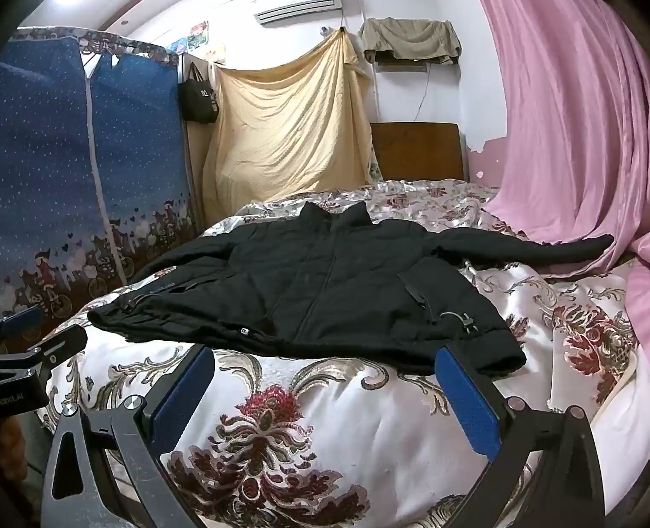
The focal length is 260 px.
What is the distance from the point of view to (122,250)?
86.3cm

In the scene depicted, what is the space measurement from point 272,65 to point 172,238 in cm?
165.6

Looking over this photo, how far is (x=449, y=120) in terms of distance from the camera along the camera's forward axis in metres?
1.672

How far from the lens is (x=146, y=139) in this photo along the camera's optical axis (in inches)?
37.92

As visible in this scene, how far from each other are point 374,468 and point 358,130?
1.979 metres

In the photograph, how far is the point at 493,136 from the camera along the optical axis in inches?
50.06

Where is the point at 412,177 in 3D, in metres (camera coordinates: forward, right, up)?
(1.807, 0.652, 0.647)

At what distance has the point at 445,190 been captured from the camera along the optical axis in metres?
1.237

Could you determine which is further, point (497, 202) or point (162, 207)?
point (162, 207)

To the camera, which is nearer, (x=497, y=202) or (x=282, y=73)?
(x=497, y=202)

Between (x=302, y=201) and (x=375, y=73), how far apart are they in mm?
1460

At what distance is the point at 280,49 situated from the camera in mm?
1651

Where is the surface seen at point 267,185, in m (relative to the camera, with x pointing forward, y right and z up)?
(1.469, -0.338, 0.462)

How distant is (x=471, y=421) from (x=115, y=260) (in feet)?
3.890

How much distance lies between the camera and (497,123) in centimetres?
118.3

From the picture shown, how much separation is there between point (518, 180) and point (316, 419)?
40.56 inches

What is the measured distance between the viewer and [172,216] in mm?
1198

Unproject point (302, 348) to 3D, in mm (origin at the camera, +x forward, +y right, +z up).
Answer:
(230, -20, -77)

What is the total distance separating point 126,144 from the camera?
2.747 feet

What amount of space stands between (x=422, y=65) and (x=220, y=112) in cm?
160.0

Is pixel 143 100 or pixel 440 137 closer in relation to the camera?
pixel 143 100

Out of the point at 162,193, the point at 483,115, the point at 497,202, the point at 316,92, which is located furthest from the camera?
the point at 316,92

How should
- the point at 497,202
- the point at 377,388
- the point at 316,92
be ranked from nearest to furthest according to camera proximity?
1. the point at 377,388
2. the point at 497,202
3. the point at 316,92
